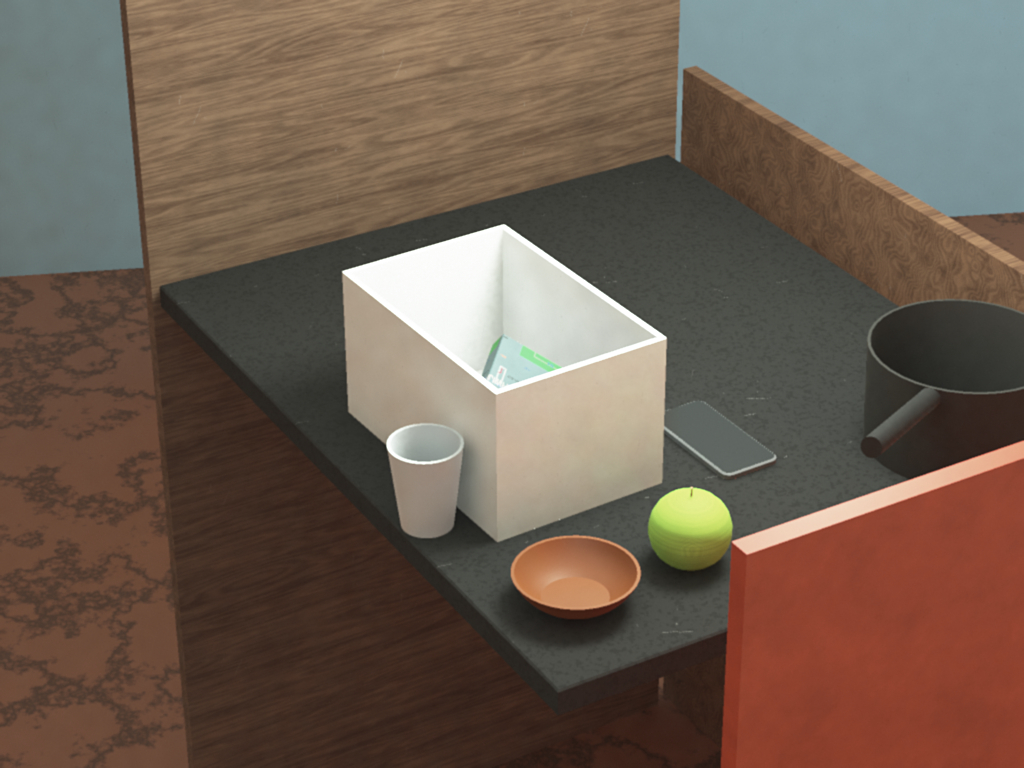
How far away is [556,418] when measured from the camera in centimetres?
240.1

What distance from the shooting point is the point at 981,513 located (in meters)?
1.961

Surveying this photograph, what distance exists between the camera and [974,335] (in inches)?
103.65

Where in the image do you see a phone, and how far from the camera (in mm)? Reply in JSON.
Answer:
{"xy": [716, 440], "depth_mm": 2577}

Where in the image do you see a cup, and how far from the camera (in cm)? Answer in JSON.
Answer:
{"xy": [426, 477], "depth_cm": 238.9}

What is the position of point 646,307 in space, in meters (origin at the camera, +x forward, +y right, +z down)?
(2.849, 0.156, -0.089)

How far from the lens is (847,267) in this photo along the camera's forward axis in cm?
297.9

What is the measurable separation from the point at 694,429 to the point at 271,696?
3.034 feet

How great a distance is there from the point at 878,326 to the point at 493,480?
0.468 metres

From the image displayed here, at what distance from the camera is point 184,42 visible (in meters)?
2.776

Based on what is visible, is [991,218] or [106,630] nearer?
[106,630]

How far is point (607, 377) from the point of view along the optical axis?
241.5cm

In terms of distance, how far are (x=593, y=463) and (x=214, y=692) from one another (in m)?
0.954

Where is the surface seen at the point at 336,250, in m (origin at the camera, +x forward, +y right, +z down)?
(2.978, -0.213, -0.162)

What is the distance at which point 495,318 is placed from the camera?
2698 mm

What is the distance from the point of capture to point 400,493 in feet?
7.927

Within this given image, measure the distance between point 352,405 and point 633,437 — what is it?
13.27 inches

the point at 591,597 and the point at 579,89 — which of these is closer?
the point at 591,597

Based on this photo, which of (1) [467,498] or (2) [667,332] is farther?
(2) [667,332]
